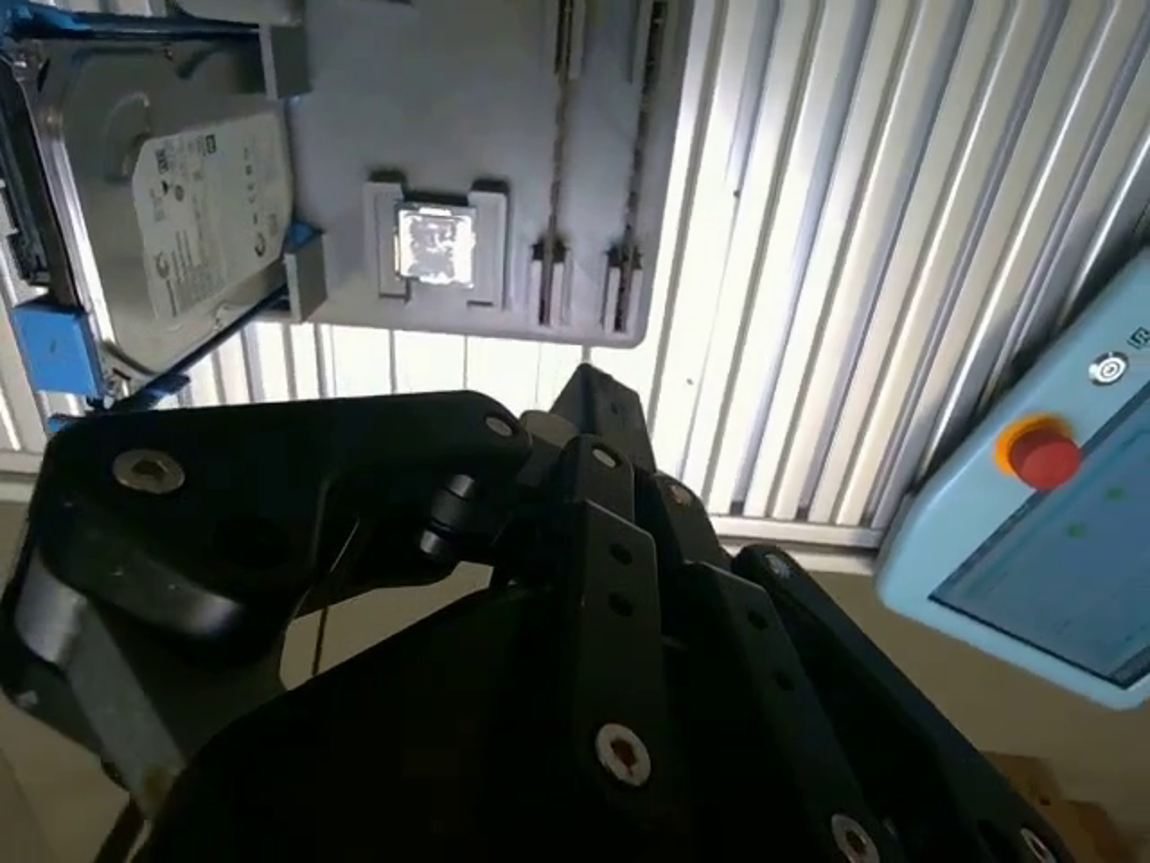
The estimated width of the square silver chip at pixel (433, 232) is 3.6 cm.
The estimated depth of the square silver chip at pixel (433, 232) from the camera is 32.5 cm.
